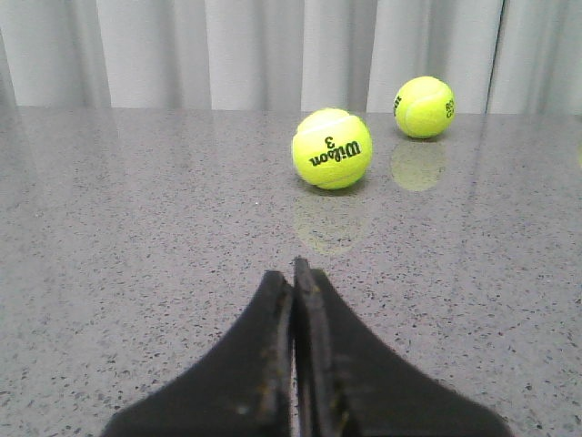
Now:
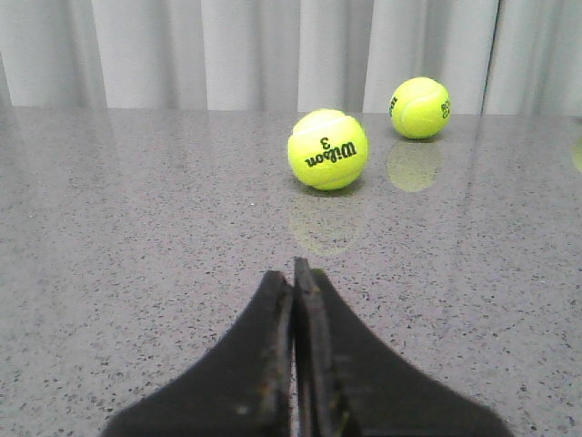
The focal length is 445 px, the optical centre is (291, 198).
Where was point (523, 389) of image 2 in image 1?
[528, 388]
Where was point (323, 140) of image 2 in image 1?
[327, 139]
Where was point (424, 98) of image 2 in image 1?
[428, 98]
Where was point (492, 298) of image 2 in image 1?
[497, 297]
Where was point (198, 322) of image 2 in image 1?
[204, 320]
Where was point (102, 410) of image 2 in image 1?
[109, 407]
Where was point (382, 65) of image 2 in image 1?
[386, 64]
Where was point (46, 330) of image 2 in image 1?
[53, 328]
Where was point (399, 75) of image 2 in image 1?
[403, 74]
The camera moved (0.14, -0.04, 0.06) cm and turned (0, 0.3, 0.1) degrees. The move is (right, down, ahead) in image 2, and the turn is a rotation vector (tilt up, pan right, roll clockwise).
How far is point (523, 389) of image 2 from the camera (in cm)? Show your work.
Match in image 1: (528, 388)
Lens distortion: small
Without the rotation = (528, 388) rotated by (0, -0.3, -0.1) degrees = (525, 387)
Parallax in x = 525 − 523 = 2 px, too small to triangulate
Depth by eye ≈ 18.8 cm
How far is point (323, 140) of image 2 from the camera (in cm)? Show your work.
Match in image 1: (327, 139)
Lens distortion: small
Without the rotation = (327, 139) rotated by (0, -0.3, -0.1) degrees = (325, 139)
Parallax in x = 325 − 323 = 2 px, too small to triangulate
Depth by eye ≈ 34.4 cm
